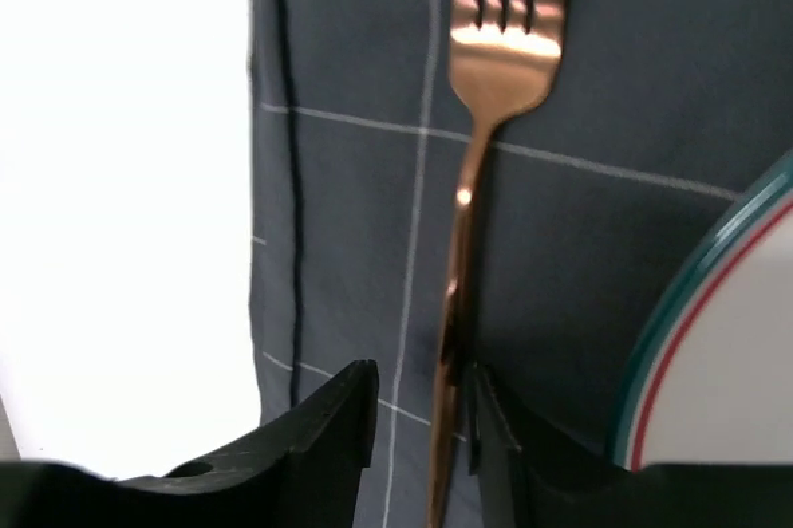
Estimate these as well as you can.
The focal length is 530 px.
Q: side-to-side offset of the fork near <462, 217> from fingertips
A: right: 1.1 cm
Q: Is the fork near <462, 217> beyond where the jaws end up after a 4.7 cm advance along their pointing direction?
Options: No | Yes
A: No
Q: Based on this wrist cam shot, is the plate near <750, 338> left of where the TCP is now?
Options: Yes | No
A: No
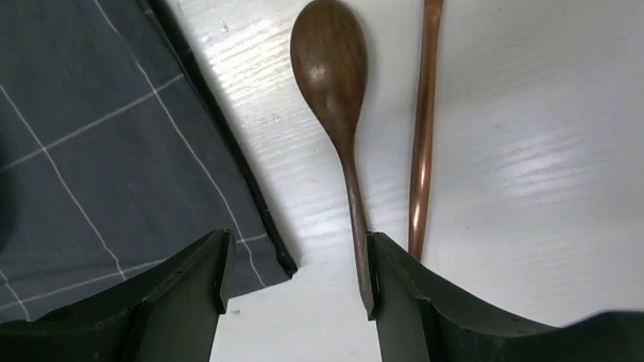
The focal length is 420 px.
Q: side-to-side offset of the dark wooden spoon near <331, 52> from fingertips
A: right: 1.3 cm
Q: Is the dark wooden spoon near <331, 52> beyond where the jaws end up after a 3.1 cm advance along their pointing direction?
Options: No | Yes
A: Yes
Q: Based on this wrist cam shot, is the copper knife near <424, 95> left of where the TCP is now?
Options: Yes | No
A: No
